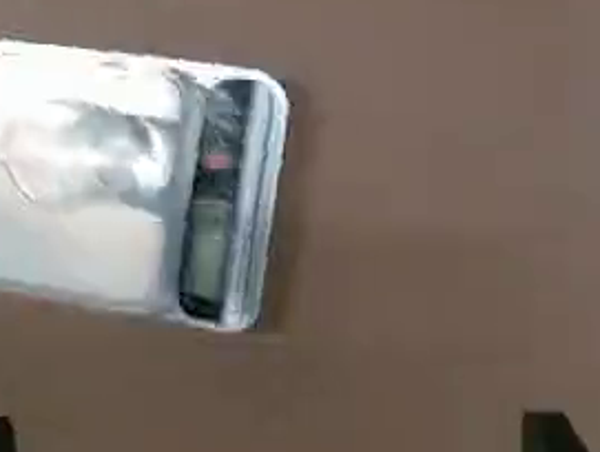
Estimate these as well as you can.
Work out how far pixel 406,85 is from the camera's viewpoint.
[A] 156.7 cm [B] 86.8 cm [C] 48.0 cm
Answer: C
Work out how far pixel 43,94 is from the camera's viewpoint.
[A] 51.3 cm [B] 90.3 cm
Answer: A
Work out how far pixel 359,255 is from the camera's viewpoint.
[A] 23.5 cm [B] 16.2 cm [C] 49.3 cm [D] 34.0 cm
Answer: C
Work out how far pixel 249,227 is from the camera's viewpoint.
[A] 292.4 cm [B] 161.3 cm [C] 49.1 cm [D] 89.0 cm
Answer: C
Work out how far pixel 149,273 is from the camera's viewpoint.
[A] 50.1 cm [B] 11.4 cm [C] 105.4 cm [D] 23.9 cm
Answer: A
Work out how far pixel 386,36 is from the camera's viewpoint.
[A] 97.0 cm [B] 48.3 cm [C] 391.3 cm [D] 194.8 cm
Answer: B
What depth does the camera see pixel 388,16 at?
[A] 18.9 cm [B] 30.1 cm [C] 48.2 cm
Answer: C
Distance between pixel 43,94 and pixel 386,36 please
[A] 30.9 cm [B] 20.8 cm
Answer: B
